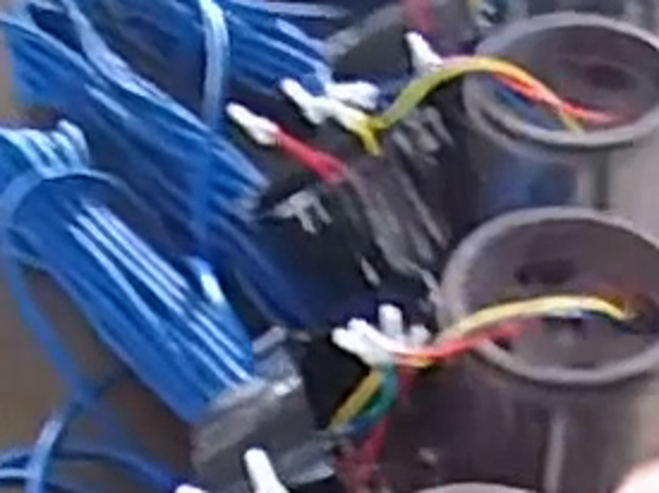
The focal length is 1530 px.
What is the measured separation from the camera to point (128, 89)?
2.950ft

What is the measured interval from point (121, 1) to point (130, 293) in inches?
11.22

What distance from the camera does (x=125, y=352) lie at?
0.78m

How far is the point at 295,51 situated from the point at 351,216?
25.8cm

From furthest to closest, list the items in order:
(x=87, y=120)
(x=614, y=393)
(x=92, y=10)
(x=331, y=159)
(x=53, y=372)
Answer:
(x=92, y=10) → (x=87, y=120) → (x=53, y=372) → (x=331, y=159) → (x=614, y=393)

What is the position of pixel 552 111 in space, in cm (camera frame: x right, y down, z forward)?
(9.4, -5.7, 65.6)

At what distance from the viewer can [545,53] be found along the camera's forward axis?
0.69 m

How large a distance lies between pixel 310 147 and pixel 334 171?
0.01 metres

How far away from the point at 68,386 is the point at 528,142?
0.958ft

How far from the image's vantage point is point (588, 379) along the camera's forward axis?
1.750ft

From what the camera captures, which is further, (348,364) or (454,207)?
(454,207)

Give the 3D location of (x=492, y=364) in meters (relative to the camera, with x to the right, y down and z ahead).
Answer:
(0.058, 0.043, 0.549)

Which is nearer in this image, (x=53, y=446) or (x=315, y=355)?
(x=315, y=355)

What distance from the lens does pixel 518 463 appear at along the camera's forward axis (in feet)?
2.11

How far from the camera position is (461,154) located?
0.71 metres

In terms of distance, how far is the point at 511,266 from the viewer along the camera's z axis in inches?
23.41

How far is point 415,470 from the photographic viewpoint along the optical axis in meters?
0.64

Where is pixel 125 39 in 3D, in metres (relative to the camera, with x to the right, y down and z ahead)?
(-0.130, -0.132, 0.981)

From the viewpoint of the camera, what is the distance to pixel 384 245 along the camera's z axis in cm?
71.3

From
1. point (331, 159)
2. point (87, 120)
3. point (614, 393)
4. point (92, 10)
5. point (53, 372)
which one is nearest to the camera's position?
point (614, 393)

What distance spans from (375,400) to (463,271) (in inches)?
2.36

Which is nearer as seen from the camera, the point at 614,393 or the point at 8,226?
the point at 614,393

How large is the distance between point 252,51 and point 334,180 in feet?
0.90
